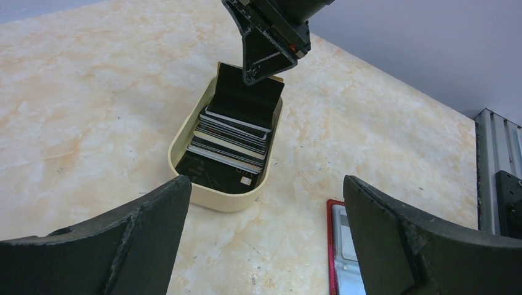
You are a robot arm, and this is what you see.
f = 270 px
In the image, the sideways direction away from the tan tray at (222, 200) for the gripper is right.
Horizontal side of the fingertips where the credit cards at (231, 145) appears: left
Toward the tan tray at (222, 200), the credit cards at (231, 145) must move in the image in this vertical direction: down.
